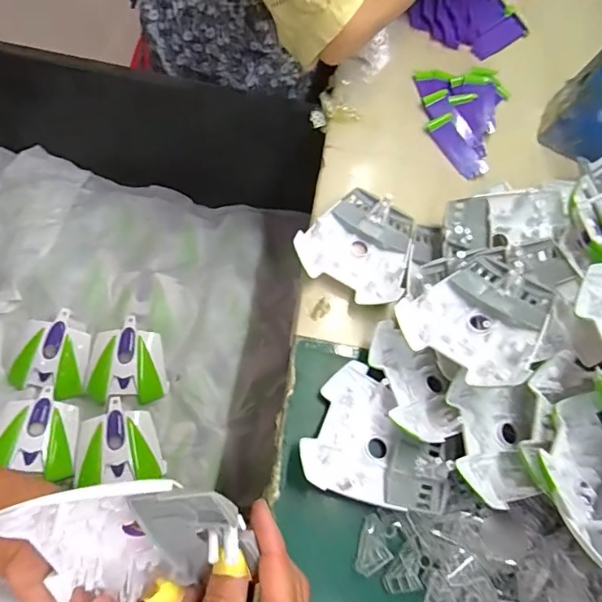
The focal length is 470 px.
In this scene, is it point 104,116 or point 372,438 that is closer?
point 372,438

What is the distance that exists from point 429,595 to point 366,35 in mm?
457

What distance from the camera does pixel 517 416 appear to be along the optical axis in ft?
1.21

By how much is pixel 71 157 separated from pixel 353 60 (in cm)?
43.0

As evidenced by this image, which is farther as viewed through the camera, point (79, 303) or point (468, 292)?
point (79, 303)

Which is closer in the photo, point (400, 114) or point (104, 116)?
point (400, 114)

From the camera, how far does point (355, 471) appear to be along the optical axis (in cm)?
34.9

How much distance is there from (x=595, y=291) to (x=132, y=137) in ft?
1.91

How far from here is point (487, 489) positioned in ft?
1.07

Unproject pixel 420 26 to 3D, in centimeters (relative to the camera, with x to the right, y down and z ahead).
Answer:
(14.6, -33.5, 57.0)

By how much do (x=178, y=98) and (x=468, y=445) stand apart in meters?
0.51

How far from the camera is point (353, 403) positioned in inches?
14.86

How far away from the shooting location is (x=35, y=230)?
0.62 m

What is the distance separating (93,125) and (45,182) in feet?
0.40

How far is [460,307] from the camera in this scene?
0.38 m

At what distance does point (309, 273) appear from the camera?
41.1cm

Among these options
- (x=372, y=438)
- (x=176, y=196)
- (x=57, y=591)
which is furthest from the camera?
(x=176, y=196)

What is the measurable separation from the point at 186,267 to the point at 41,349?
20.7 centimetres

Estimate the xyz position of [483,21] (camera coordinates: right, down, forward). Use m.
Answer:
(0.225, -0.345, 0.577)

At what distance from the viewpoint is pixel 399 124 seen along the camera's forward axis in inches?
20.07

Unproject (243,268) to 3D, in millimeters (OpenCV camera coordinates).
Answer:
(-80, -45, 651)

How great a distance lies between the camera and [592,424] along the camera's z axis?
0.34 metres

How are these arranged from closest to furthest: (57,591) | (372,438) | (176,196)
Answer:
1. (57,591)
2. (372,438)
3. (176,196)
